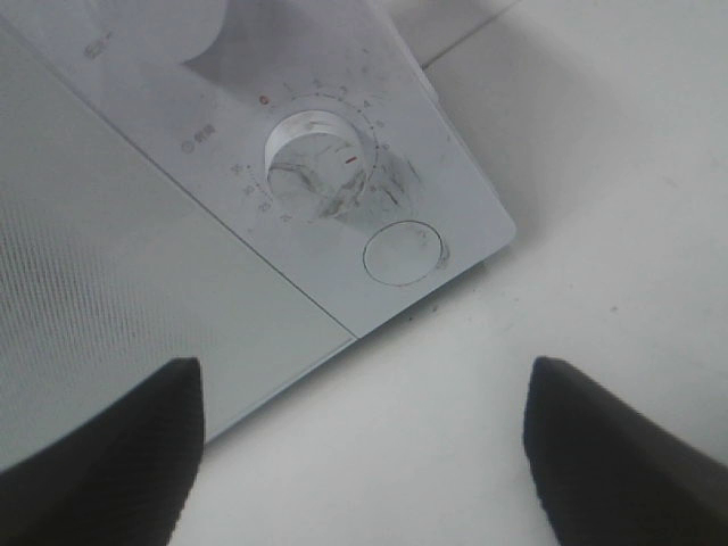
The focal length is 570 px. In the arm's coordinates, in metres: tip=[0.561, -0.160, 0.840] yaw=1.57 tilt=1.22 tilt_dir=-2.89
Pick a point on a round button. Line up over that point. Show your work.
Round button: at (400, 251)
Spot straight below the gripper: (555, 543)
Gap right in the picture ≈ -0.024 m
Gap up in the picture ≈ 0.113 m
Picture right, in the arm's axes = (cos(yaw), sin(yaw)) = (cos(1.57), sin(1.57)) = (0.001, 1.000)
Picture up, in the arm's axes = (-sin(yaw), cos(yaw)) = (-1.000, 0.001)
Move = gap right · picture right + gap up · picture up = -0.024 · (0.001, 1.000) + 0.113 · (-1.000, 0.001) = (-0.113, -0.024) m
Goal = tip + move = (0.561, -0.160) + (-0.113, -0.024) = (0.448, -0.184) m
Distance to move = √((-0.113)² + (-0.024)²) = 0.116 m
Lined up to begin with (within 0.02 m)? 0.116 ≥ 0.02, so no
